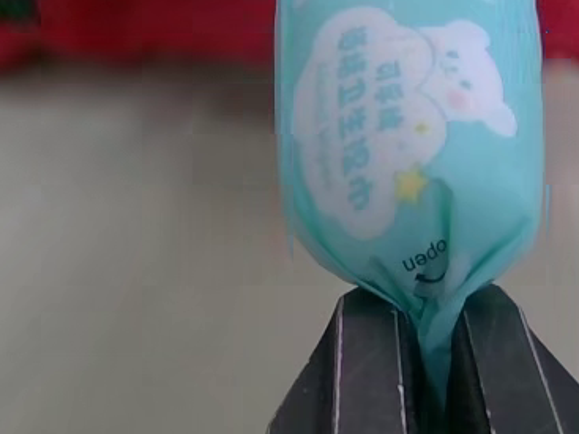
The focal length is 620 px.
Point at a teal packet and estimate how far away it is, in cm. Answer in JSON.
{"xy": [412, 103], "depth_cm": 8.3}
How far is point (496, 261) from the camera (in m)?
0.078
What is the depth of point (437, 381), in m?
0.078
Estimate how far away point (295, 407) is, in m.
0.066
